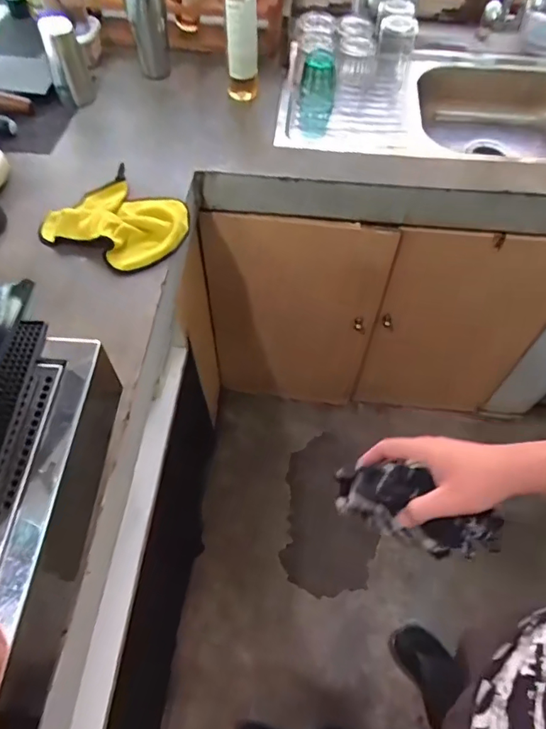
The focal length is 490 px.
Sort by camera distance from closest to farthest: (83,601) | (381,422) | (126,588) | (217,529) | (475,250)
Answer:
(83,601), (126,588), (475,250), (217,529), (381,422)

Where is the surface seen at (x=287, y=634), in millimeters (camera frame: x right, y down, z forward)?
(36, 682, 1239)

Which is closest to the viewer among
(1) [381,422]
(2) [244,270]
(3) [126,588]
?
(3) [126,588]

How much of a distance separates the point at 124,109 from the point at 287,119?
339 mm

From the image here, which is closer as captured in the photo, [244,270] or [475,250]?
[475,250]

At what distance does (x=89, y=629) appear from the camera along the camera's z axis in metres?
0.54

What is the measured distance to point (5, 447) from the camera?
470mm

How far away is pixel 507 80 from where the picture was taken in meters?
1.21

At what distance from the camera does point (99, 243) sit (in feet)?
2.60

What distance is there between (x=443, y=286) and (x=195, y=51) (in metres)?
0.85

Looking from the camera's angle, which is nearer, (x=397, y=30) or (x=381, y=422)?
(x=397, y=30)

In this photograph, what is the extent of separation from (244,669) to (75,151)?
50.00 inches

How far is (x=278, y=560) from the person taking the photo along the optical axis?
1347mm

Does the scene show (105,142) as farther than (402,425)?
No

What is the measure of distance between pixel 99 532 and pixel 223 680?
0.81 meters

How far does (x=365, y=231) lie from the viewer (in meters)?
1.01

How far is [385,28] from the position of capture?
109.7cm

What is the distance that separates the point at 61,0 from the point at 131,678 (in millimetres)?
1520

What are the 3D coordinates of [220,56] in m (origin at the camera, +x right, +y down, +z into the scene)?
(-0.131, -0.769, 1.222)

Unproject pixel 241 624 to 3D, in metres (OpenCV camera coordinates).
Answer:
(-0.078, 0.650, 1.225)

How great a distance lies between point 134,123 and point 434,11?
0.85 metres

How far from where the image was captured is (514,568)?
1291mm

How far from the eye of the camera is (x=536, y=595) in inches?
49.58
